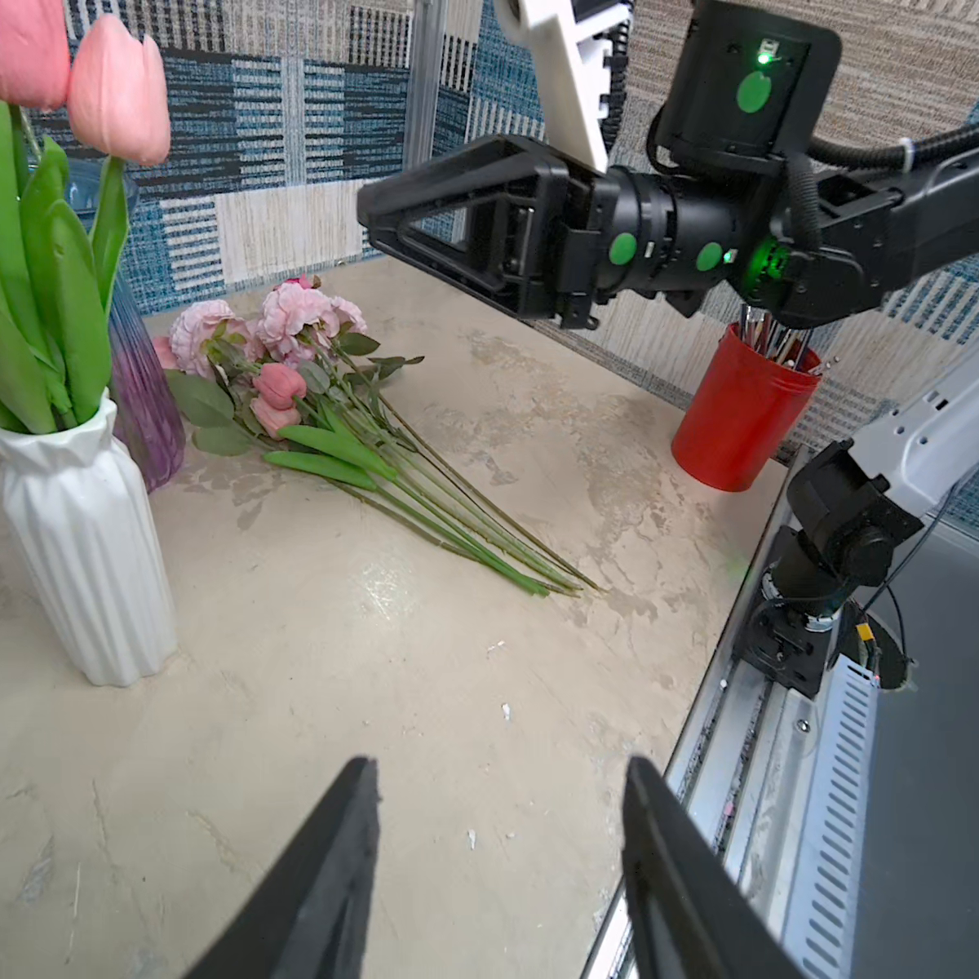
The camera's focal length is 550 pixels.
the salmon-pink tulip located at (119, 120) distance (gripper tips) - 25.1 cm.
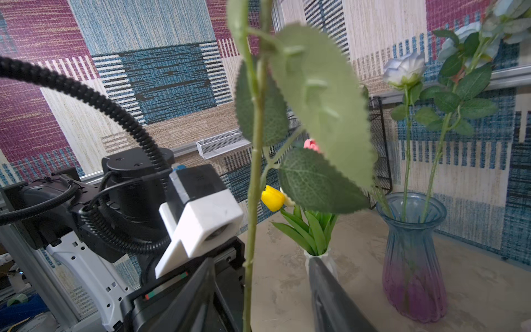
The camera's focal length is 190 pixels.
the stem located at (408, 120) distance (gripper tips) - 43.9 cm.
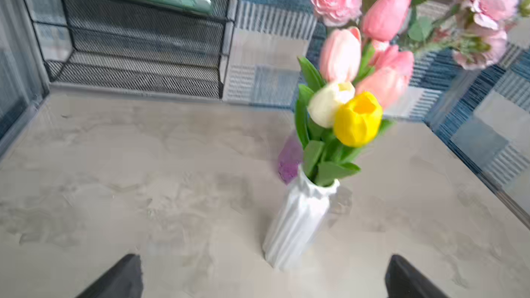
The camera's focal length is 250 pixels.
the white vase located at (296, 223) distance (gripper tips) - 24.4 cm.
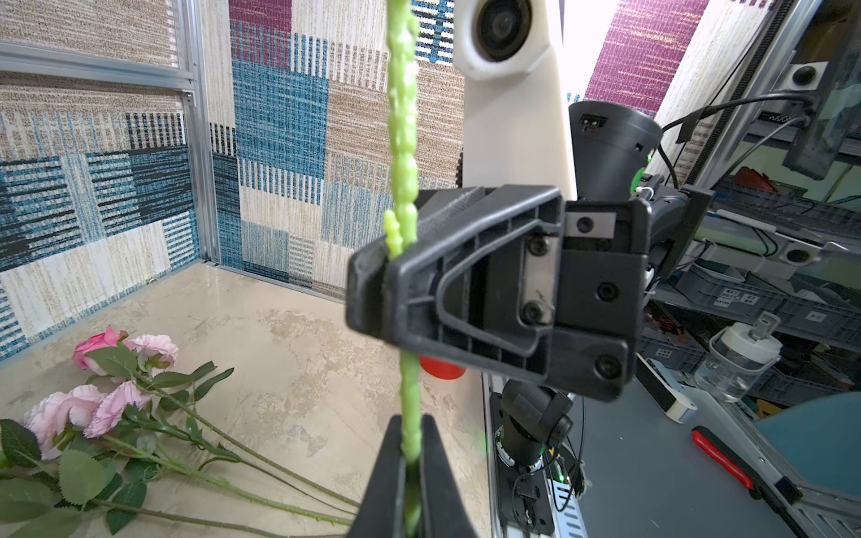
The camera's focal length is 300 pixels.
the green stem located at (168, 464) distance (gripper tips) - 43.6 cm.
